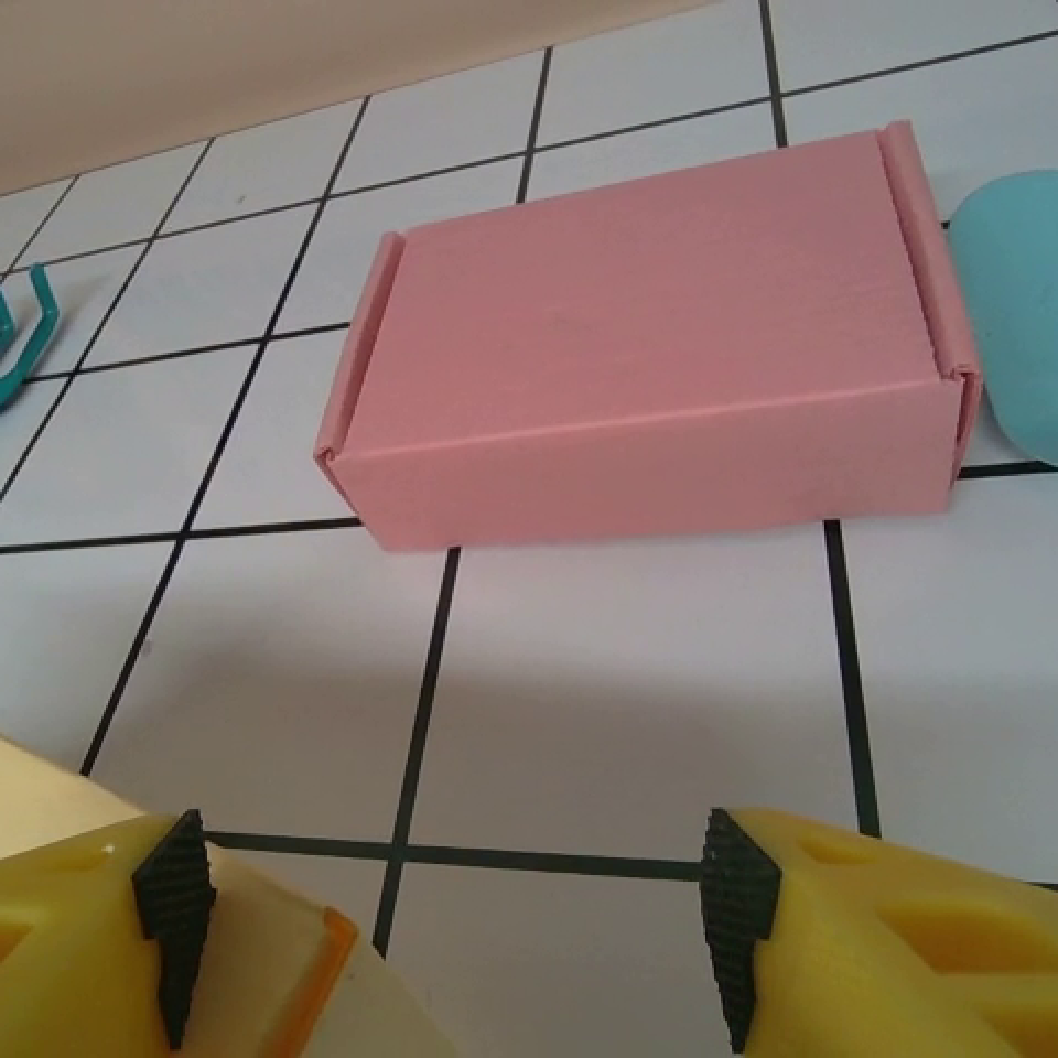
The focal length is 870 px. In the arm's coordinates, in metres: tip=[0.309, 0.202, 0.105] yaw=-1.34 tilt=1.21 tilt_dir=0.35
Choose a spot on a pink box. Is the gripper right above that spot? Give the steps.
Pink box: pixel (724, 347)
Going straight down, the gripper lands at: (624, 1050)
Error right in the image ≈ 0.052 m
Error up in the image ≈ 0.134 m
Image right, in the arm's axes = (cos(yaw), sin(yaw)) = (cos(-1.34), sin(-1.34)) = (0.229, -0.973)
Image up, in the arm's axes = (-sin(yaw), cos(yaw)) = (0.973, 0.229)
Move = error right * image right + error up * image up = 0.052 * (0.229, -0.973) + 0.134 * (0.973, 0.229) = (0.142, -0.020) m
Target = tip + move = (0.309, 0.202) + (0.142, -0.020) = (0.451, 0.182) m
Length of the move = sqrt(0.142^2 + (-0.020)^2) = 0.143 m
Lined up (within 0.02 m)? 0.143 >= 0.02, so no
